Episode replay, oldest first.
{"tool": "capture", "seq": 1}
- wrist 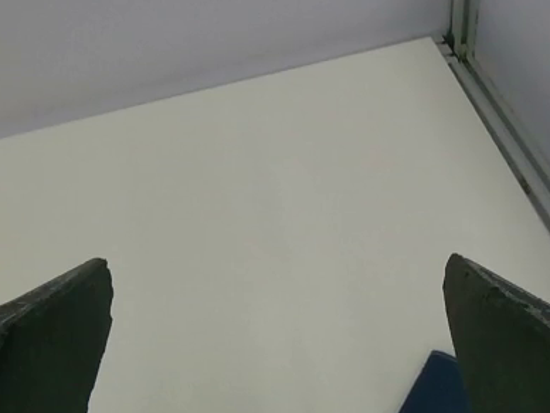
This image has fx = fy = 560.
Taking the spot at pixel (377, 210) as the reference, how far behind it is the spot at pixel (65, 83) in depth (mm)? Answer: 165
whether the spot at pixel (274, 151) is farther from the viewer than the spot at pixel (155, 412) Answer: Yes
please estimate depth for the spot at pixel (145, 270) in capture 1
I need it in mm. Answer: 560
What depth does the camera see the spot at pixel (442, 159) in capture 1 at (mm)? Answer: 584
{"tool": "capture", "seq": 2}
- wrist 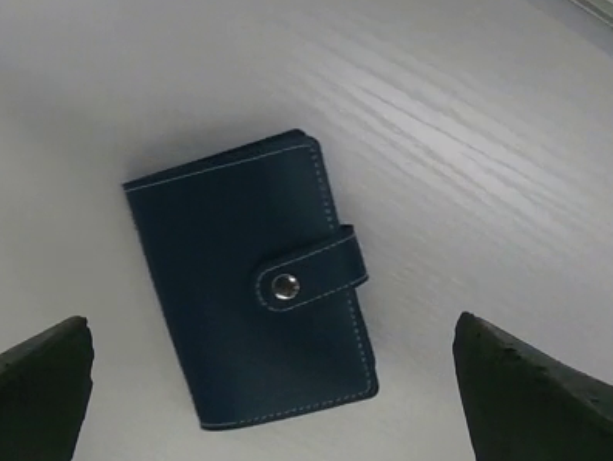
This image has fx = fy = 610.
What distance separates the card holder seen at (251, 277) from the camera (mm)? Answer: 229
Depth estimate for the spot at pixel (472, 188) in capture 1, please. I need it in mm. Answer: 552
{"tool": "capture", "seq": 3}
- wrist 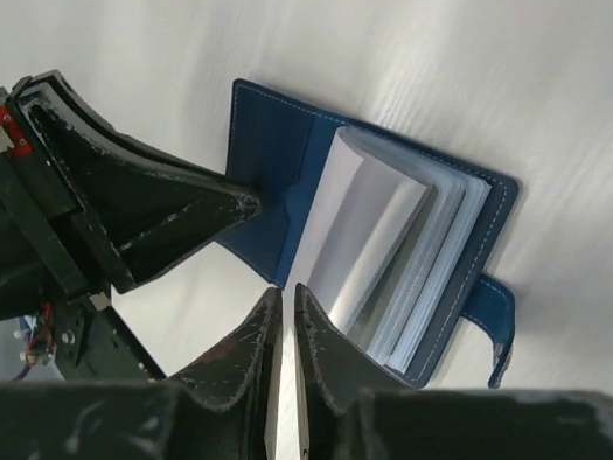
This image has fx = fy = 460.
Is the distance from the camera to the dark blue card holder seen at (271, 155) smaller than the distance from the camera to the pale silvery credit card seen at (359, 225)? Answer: No
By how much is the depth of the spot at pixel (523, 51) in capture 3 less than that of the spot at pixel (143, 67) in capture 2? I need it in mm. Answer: 62
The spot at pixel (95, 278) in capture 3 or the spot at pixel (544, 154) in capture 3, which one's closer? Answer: spot at pixel (544, 154) in capture 3
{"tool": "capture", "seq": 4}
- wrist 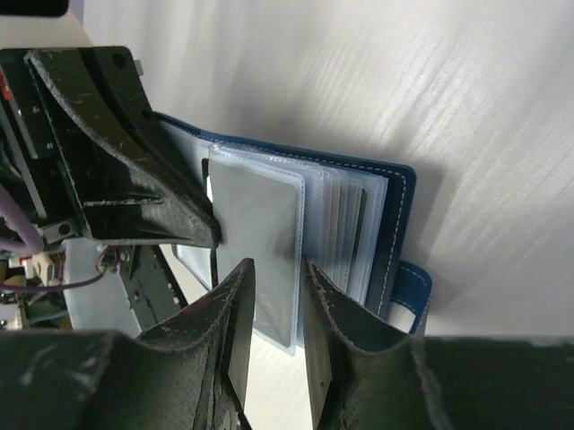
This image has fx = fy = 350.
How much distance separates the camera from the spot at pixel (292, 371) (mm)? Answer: 220
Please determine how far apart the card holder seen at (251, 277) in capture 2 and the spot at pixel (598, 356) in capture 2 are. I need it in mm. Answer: 149
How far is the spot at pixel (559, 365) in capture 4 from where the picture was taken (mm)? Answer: 32
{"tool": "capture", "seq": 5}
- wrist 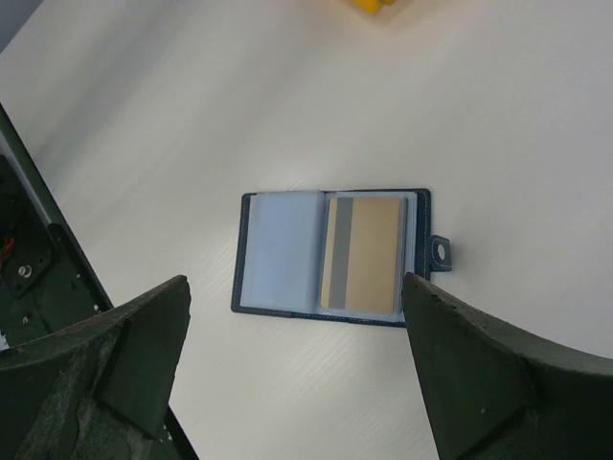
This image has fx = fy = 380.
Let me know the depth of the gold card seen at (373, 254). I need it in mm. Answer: 278
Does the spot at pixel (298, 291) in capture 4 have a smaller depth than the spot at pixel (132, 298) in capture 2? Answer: Yes
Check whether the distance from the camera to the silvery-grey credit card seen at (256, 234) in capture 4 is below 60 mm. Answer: No
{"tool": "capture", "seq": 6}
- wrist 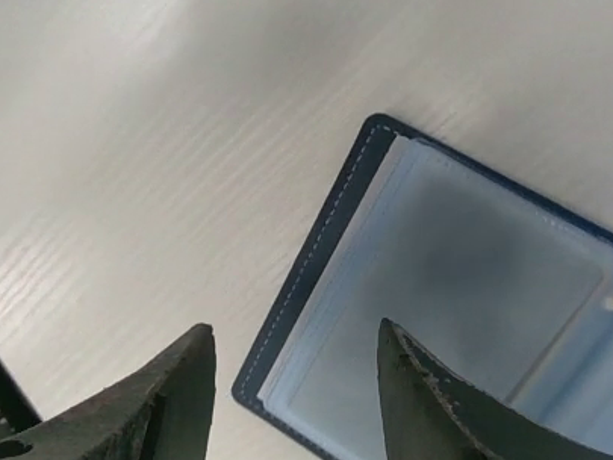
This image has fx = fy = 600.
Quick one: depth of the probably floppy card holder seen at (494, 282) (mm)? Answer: 159
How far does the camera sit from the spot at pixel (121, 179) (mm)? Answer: 201
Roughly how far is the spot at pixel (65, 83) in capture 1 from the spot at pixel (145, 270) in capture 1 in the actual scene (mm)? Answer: 309
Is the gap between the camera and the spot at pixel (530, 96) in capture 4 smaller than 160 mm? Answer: Yes
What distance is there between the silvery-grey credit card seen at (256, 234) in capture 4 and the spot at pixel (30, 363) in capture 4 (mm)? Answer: 122
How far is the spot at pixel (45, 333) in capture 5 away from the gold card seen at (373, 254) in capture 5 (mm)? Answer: 348
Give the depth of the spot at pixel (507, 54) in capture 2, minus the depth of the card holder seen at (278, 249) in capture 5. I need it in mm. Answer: -71
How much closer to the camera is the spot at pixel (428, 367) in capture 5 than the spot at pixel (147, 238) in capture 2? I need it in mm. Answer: 111
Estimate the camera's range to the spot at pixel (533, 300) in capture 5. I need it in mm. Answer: 244
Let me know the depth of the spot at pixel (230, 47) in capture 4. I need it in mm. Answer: 239
